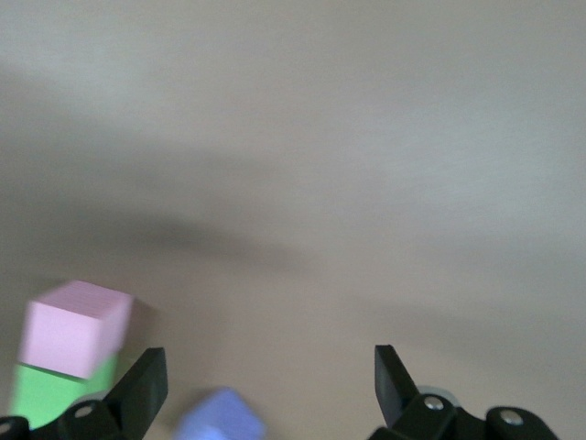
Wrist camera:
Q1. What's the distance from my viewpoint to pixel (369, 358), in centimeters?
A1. 36.6 cm or so.

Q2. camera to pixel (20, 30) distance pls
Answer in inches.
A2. Pixel (20, 30) sits about 12.7 in away.

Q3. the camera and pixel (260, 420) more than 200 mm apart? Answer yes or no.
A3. yes

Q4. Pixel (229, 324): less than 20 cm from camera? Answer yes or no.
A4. no

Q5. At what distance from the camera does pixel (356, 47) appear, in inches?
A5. I'd estimate 12.4 in.

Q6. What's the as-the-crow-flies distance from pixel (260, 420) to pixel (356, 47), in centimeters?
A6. It comes to 38.9 cm.

